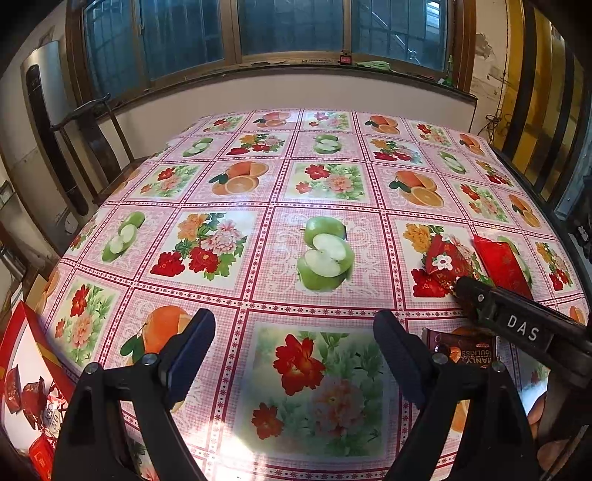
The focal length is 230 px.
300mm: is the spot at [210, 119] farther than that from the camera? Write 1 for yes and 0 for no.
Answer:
1
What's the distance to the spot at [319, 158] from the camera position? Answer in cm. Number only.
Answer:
32.0
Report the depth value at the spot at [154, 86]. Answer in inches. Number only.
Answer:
38.5
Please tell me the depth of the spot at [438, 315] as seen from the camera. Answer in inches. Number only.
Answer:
5.9
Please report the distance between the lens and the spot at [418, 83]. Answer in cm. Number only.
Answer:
82.4
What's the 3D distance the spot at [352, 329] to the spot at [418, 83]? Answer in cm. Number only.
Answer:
129.8
